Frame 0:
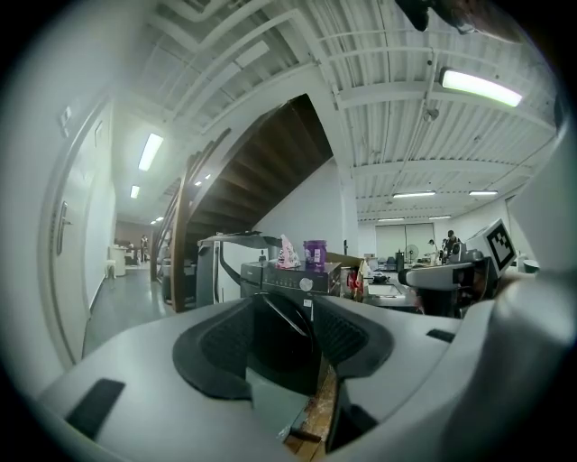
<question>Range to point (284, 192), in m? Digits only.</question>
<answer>2.281</answer>
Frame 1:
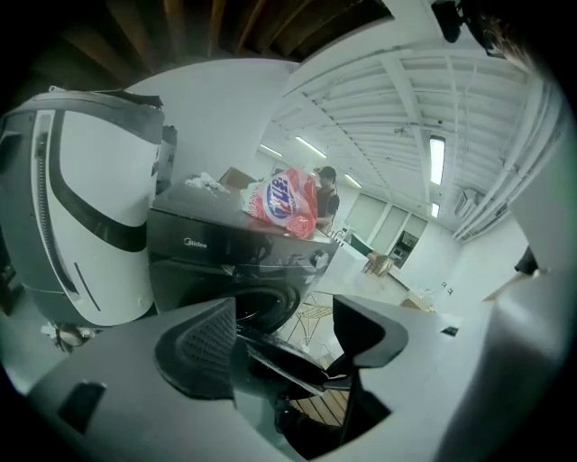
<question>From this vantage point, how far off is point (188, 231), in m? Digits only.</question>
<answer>0.227</answer>
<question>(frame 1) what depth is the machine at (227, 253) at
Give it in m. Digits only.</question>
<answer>0.281</answer>
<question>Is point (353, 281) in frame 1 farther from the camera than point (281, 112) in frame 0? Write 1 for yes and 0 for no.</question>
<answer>1</answer>
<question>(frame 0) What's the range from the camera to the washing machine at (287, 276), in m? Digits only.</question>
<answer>0.690</answer>
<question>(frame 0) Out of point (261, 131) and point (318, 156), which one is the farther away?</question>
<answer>point (318, 156)</answer>
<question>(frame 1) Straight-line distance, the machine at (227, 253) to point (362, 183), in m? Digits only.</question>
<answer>5.784</answer>
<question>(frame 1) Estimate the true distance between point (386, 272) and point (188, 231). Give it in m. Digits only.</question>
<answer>5.305</answer>
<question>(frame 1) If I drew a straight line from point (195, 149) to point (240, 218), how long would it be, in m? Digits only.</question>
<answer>1.365</answer>
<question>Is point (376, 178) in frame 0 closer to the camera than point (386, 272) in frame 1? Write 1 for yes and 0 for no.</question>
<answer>1</answer>
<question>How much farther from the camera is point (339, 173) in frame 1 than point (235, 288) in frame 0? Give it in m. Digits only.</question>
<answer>3.614</answer>
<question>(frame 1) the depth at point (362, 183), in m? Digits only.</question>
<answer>4.743</answer>
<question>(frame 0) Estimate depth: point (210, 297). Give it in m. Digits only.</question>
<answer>1.101</answer>
